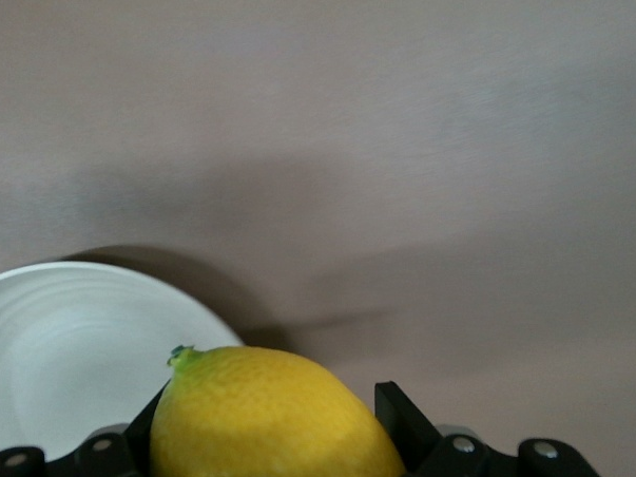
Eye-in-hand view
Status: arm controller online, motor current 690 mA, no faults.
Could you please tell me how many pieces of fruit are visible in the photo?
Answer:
Just one.
How far does the plate seen at (68, 353) lie from the point of view of this shot? [metres] No need to be exact.
Answer:
about 0.21m
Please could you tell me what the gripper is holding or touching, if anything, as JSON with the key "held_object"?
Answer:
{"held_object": "lemon"}
0.091m — is the surface at (36, 222) closer than that to the camera?
Answer:
no
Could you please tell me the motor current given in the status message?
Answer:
The motor current is 690 mA.
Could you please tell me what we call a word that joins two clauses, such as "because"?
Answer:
It is called a conjunction.
Guess how far the surface at (174, 278) is from the lens. [metres] No need to be exact.
Answer:
about 0.21m
Distance of the lemon seen at (268, 421) from the lens? [metres] No need to be exact.
Answer:
about 0.10m
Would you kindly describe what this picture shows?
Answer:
A yellow lemon sits between two black gripper fingers, with part of a round white dish to the left on a plain, pale surface.
